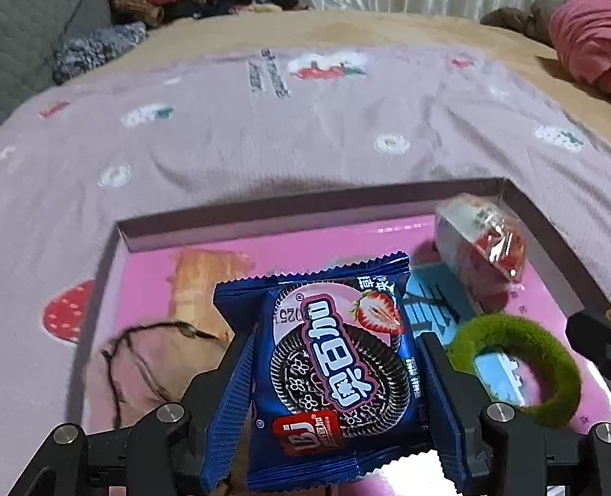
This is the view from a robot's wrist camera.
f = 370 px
depth gap the point at (145, 155) vs the point at (251, 260)	100 mm
depth gap the point at (364, 267) vs the point at (401, 437)	30 mm
depth gap the point at (516, 31) vs the point at (36, 300)	958 mm
the point at (519, 123) depth	400 mm
distance from the point at (251, 260) to the point at (145, 155)	193 mm
